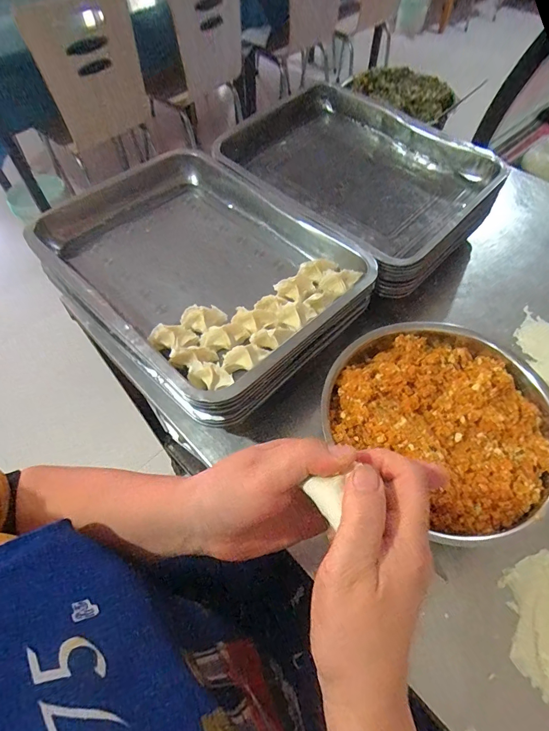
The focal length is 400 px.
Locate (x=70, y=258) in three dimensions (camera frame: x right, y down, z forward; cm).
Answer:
(-28.1, -14.7, 55.0)

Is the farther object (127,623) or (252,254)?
(252,254)

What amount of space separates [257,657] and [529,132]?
178.4 centimetres

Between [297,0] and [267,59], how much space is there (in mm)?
341

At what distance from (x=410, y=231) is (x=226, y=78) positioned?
6.149 feet

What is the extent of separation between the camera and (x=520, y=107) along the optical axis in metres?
1.45

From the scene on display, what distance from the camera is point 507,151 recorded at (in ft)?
4.68

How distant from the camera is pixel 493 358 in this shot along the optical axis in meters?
0.44

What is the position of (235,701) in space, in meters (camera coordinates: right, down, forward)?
(-0.026, 0.224, 0.268)

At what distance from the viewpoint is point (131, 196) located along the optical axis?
2.000ft

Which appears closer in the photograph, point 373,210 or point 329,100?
point 373,210

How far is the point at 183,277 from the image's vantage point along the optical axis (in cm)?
53.2

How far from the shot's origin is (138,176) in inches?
24.01

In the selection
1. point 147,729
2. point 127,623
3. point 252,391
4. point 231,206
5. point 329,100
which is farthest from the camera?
point 329,100

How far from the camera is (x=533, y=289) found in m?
0.61

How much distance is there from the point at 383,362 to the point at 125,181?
0.47 metres

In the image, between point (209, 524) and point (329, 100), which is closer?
point (209, 524)

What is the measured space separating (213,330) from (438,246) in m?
0.32

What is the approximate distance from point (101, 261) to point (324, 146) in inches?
17.00

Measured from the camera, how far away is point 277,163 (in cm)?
67.5

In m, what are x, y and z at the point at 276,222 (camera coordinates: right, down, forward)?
(0.003, -0.203, 0.568)

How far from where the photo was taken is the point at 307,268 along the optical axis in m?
0.49

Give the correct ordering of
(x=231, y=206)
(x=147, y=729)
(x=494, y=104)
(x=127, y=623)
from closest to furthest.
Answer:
(x=147, y=729) → (x=127, y=623) → (x=231, y=206) → (x=494, y=104)
